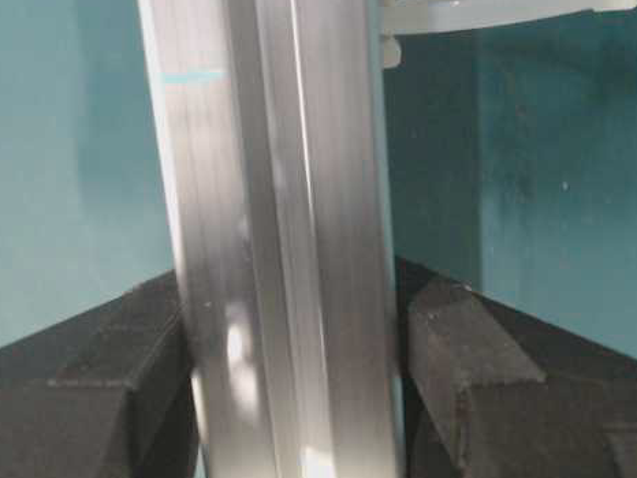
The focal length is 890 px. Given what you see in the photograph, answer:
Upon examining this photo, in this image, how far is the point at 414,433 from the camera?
13.1 cm

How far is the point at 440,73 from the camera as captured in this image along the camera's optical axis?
0.563ft

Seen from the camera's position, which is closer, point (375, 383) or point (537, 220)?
point (375, 383)

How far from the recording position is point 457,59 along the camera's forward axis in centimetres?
17.1

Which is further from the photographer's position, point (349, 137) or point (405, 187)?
point (405, 187)

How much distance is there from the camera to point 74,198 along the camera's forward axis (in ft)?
0.591

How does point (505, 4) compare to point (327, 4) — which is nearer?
point (327, 4)

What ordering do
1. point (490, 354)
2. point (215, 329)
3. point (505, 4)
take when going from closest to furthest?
point (490, 354) → point (215, 329) → point (505, 4)

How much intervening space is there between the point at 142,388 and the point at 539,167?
0.107 metres

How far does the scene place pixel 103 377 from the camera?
9.5cm

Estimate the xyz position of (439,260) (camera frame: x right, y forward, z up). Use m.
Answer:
(0.025, 0.185, -0.004)

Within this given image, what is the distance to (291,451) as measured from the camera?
13.2 cm

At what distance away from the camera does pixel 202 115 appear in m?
0.119

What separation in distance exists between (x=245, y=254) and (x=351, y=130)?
0.023 m

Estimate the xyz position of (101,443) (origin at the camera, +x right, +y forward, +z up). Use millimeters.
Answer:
(-21, 84, -19)

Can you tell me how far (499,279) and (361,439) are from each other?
6.6 centimetres

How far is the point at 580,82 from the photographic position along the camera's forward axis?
0.566 ft

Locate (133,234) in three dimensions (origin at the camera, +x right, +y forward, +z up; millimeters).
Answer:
(-38, 183, 1)

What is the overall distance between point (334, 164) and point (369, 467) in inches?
1.83

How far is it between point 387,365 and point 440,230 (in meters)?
0.059

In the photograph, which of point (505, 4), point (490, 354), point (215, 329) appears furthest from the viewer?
point (505, 4)

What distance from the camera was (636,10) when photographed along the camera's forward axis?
16.8 cm
